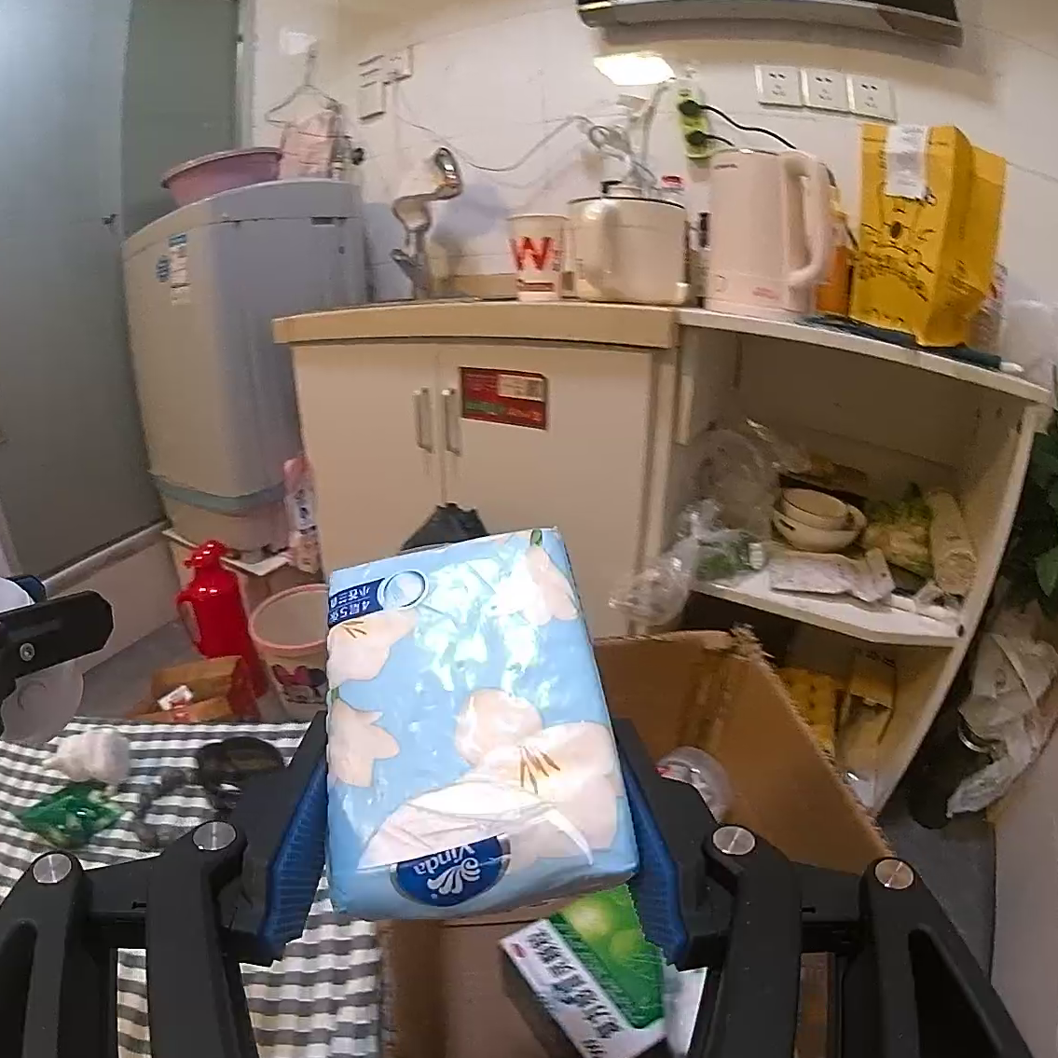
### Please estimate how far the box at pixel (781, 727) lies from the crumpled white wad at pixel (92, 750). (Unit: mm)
482mm

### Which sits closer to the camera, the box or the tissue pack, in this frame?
the tissue pack

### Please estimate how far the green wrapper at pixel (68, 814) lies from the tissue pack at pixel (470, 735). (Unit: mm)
399mm

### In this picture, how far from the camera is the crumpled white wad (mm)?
360mm

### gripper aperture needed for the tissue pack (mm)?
51mm

